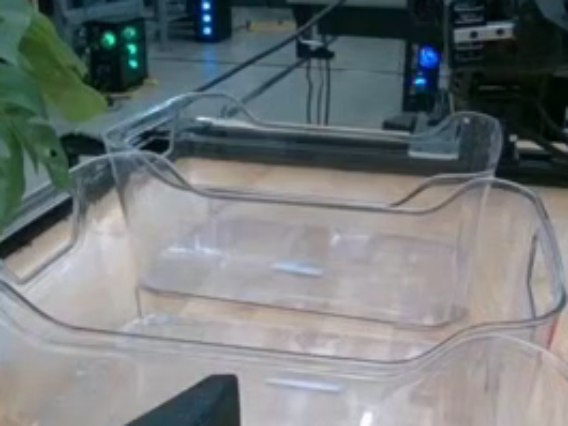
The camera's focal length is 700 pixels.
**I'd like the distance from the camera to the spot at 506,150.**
around 75.5 cm

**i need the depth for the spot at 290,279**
around 49.9 cm

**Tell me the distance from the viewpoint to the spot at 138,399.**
around 29.6 cm

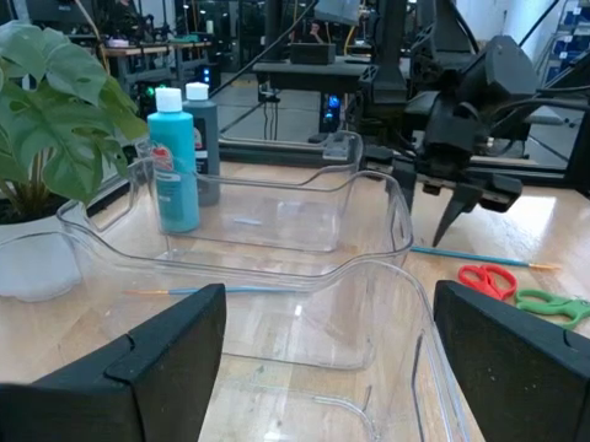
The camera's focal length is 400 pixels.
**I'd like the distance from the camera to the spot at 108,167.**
around 32.6 cm

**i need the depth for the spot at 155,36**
around 478.8 cm

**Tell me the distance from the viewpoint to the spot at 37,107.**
around 26.7 cm

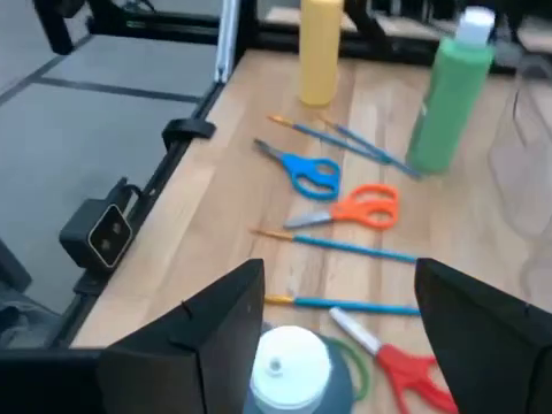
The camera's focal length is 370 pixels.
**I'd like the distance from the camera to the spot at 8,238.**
around 138.5 cm

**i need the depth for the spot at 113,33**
around 65.3 cm

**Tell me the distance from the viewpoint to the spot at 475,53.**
around 31.3 cm

